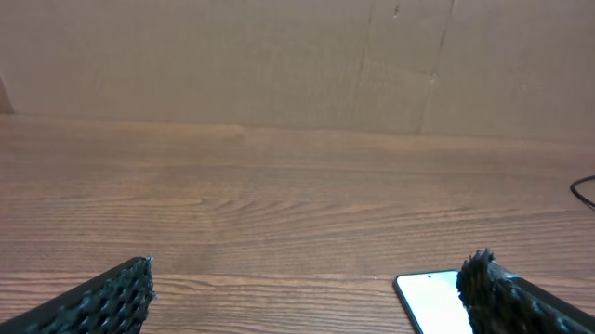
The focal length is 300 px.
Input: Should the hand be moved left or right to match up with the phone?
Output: right
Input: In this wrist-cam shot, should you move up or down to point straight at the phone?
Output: down
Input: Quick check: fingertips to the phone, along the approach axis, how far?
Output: about 138 mm
